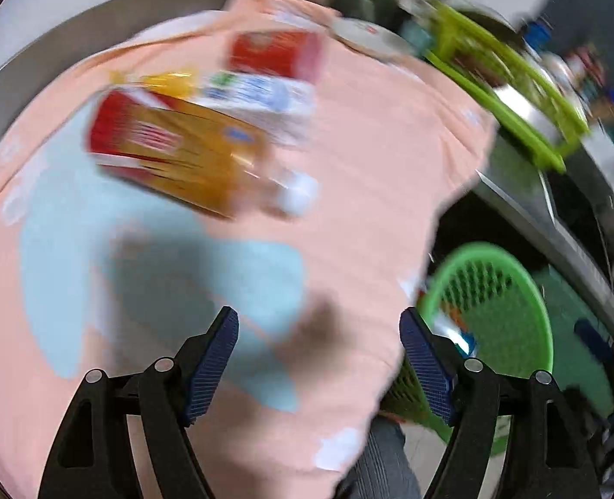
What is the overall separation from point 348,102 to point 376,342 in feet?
0.909

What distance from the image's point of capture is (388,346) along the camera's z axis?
7.07 inches

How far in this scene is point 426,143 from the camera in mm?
297

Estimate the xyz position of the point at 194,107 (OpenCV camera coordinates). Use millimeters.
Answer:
(-76, -93, 148)

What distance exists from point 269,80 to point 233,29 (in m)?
0.296

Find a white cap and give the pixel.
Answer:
(298, 194)

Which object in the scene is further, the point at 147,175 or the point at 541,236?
the point at 541,236

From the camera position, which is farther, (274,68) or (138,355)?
(274,68)

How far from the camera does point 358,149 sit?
25.9 cm

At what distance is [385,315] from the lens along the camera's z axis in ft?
0.616

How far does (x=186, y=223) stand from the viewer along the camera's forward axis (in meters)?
0.185

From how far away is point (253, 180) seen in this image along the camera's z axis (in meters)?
0.159

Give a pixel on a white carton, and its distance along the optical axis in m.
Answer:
(261, 94), 0.207 m

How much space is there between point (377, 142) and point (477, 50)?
347mm

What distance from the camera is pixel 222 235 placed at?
0.188m

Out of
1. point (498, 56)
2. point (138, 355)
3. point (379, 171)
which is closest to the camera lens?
point (138, 355)

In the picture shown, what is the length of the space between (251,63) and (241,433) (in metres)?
0.350

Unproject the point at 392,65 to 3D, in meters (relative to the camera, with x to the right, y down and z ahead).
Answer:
(0.163, -0.359, 0.410)

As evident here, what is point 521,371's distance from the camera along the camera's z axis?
27.8cm
